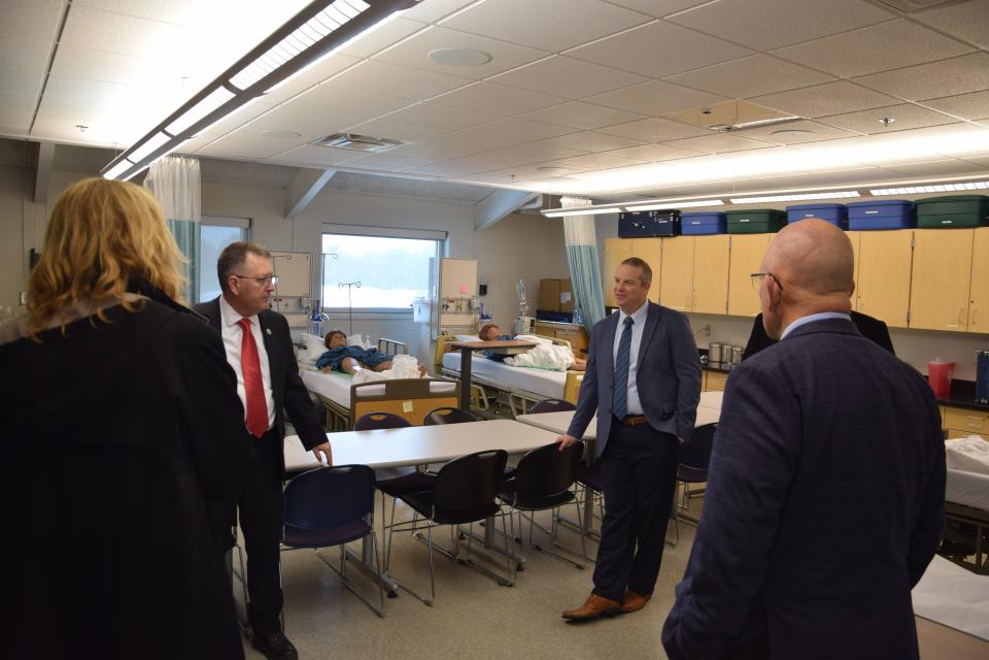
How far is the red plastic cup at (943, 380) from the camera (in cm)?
731.2
